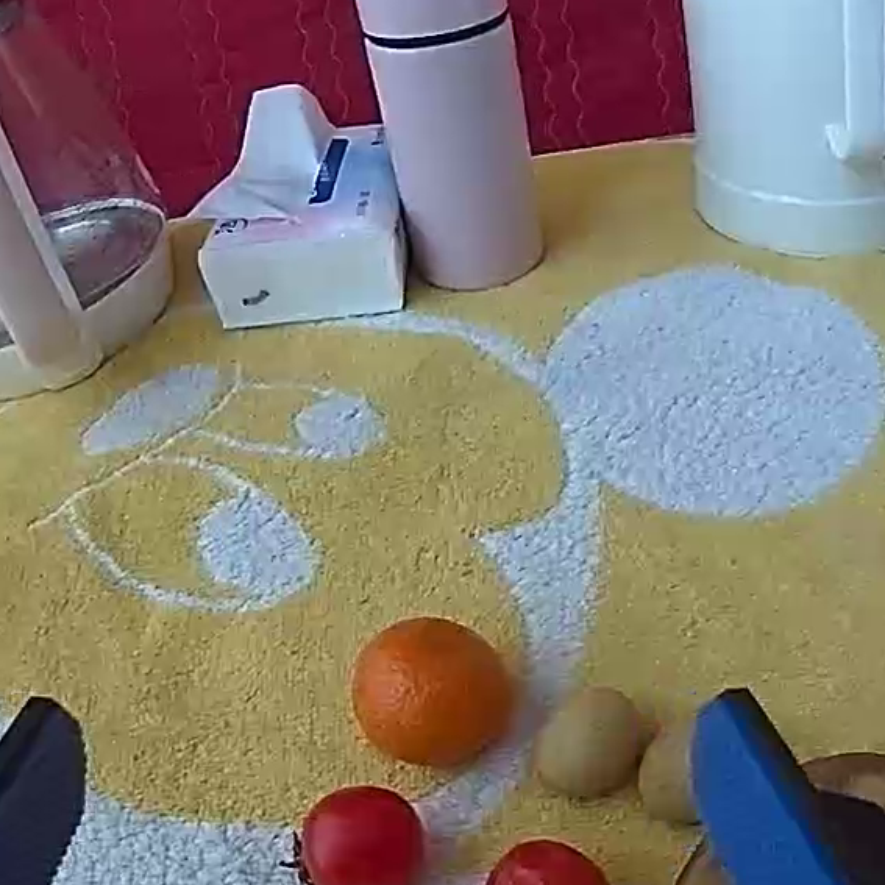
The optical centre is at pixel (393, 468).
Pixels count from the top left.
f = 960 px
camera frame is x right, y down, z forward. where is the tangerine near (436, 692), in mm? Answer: (12, 59, 230)
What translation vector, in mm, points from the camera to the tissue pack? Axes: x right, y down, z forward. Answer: (-30, -90, 425)
